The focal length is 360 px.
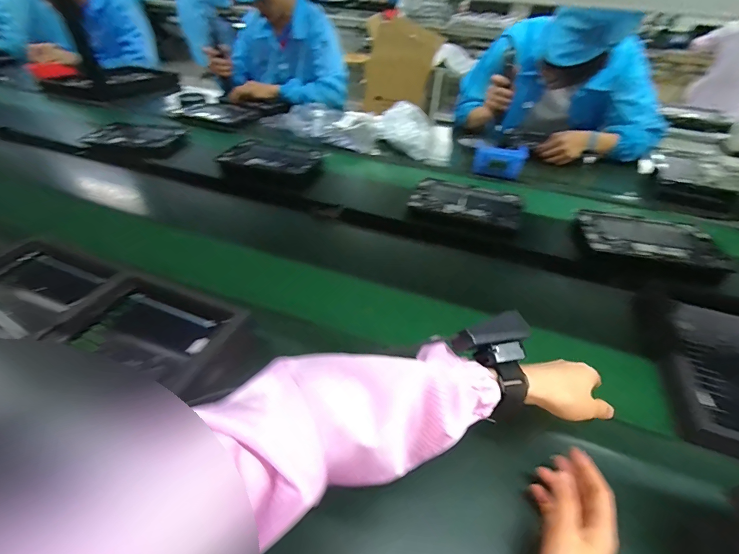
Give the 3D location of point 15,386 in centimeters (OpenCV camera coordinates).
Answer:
(-44.0, 13.6, 44.3)

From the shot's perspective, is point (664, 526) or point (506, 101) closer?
point (664, 526)

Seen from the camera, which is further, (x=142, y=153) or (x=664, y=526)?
(x=142, y=153)

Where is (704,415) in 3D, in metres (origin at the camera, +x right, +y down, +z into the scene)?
(0.413, 0.172, 0.439)

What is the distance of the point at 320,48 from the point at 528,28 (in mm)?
767

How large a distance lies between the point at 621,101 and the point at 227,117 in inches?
52.00

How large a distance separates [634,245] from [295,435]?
78.8 cm

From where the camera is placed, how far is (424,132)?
1.10 meters

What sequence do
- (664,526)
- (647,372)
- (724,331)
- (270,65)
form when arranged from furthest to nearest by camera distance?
(270,65) > (724,331) > (647,372) > (664,526)

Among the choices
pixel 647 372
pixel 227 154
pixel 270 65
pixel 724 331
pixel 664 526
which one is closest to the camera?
pixel 664 526

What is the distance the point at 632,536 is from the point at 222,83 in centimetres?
180.6

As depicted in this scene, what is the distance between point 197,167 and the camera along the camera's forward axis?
100.2cm

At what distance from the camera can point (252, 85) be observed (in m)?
1.35

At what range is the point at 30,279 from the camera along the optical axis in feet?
1.84

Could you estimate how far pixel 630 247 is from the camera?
2.383 feet

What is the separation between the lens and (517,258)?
2.683 feet

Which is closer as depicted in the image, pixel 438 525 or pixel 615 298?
pixel 438 525

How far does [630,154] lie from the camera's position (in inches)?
42.88

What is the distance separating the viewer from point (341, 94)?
4.768ft

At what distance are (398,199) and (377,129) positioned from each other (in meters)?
0.22

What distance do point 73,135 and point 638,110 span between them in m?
1.83

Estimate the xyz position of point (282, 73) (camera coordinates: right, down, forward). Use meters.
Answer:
(-0.382, -0.891, 1.563)

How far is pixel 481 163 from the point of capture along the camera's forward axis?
1.01m
